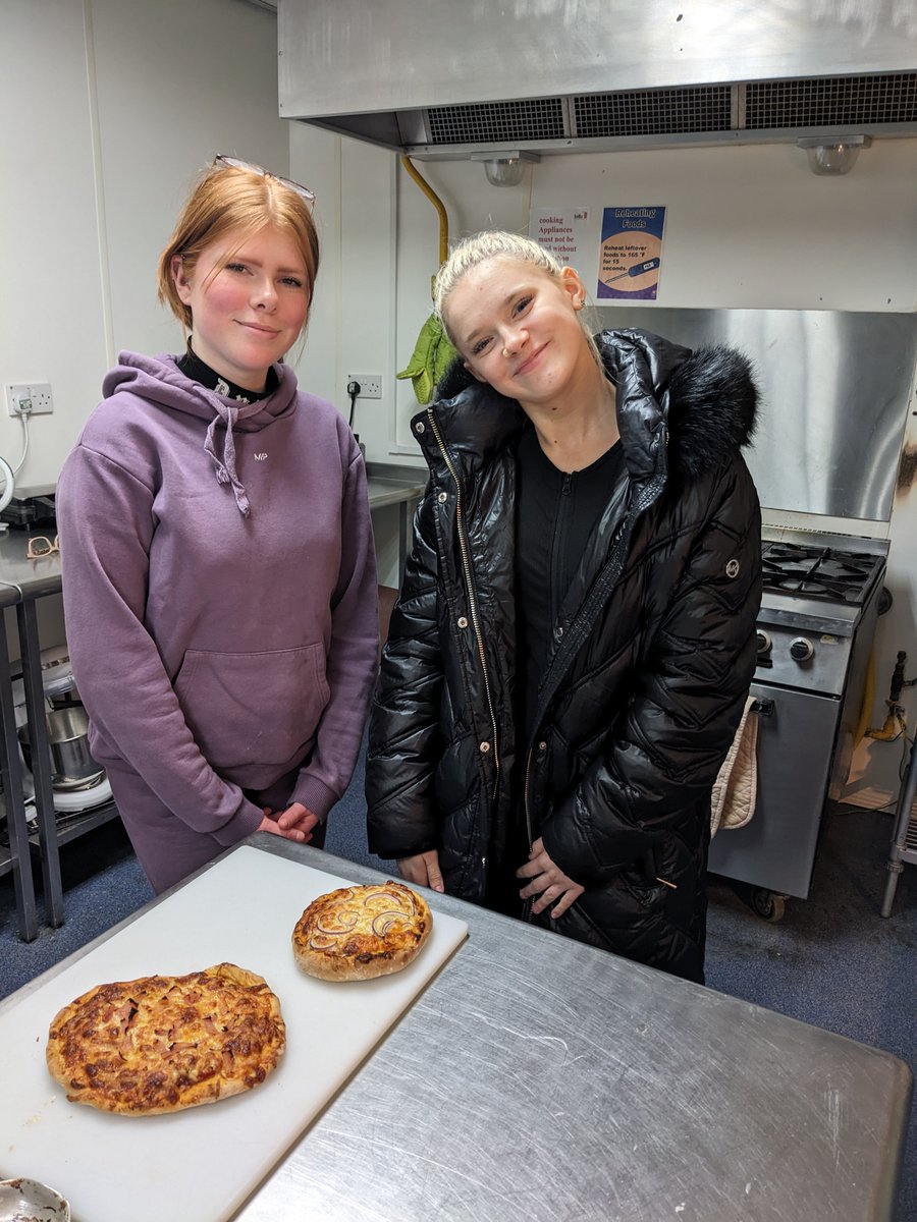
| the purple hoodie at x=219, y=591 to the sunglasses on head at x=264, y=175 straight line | 0.5 m. |
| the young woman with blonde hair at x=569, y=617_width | 0.5 m. |
